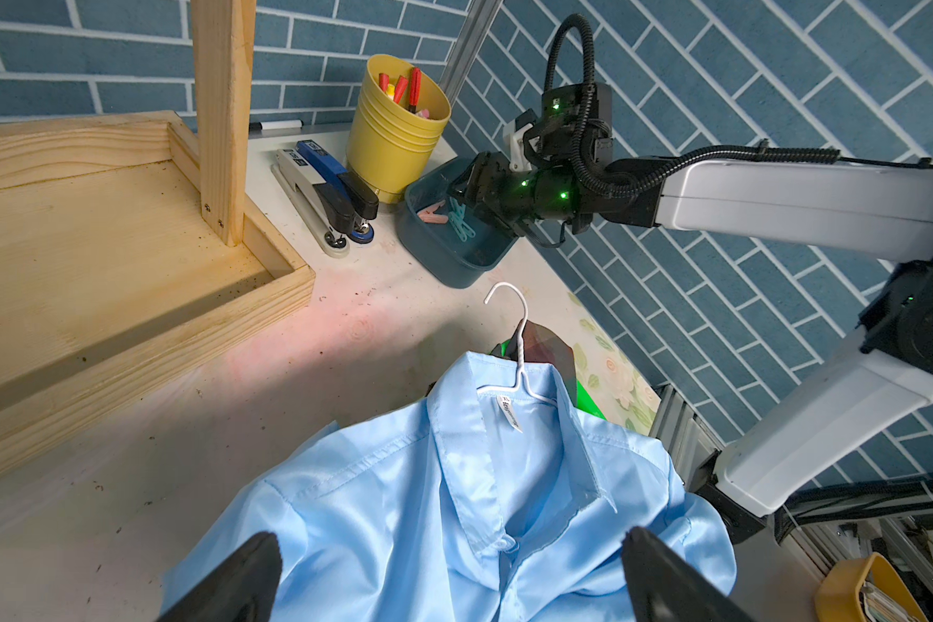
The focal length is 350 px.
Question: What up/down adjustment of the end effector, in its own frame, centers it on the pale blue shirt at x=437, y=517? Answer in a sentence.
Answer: The gripper's vertical error to the pale blue shirt at x=437, y=517, expressed in its own frame, is 4.2 inches down.

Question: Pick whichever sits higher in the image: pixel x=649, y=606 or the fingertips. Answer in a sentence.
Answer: In the image, the fingertips appear higher than pixel x=649, y=606.

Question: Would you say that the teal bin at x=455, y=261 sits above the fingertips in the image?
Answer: Yes.

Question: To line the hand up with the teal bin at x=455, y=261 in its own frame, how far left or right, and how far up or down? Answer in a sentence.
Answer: The alignment correction needed for the teal bin at x=455, y=261 in the gripper's own frame is 0.3 inches to the right and 2.0 inches down.

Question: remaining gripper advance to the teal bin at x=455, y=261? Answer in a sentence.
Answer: The gripper's remaining advance to be level with the teal bin is 16.5 inches.

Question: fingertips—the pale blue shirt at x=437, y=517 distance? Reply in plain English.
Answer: Distance from the fingertips to the pale blue shirt: 5.4 inches.

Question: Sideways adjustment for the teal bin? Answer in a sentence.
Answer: The horizontal offset in the image from the tool tip to the teal bin is 0.3 inches to the right.

